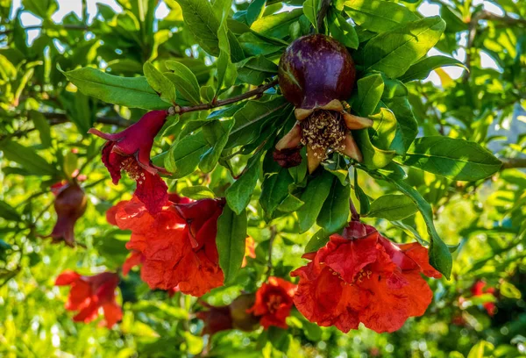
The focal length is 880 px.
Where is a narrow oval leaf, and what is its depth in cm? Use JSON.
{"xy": [116, 89], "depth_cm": 39.8}
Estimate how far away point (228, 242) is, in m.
0.439
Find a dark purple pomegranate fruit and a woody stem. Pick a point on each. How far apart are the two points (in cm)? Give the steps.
Dark purple pomegranate fruit: at (318, 99), depth ≈ 39.0 cm
Woody stem: at (223, 101), depth ≈ 40.9 cm
Offset across the image ≈ 4.3 cm
Depth offset = 40.9 - 39.0 = 1.9 cm
Total distance = √(offset across the image² + depth offset²) = √(4.3² + 1.9²) = 4.7 cm
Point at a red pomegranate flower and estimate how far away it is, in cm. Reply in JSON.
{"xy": [365, 281], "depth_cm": 42.7}
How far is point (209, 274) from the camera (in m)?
0.450
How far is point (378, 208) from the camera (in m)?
0.436
